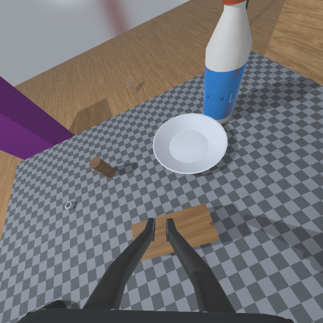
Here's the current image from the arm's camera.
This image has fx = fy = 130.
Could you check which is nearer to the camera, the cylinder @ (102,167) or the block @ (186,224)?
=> The block is nearer.
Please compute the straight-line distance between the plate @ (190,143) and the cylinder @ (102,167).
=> Just about 0.198 metres.
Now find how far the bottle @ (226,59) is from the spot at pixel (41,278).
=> 0.495 metres or so.
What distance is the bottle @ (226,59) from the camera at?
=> Estimated at 0.199 metres.
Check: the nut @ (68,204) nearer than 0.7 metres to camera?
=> Yes.
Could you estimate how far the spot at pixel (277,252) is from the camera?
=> The spot at pixel (277,252) sits about 0.197 metres away.
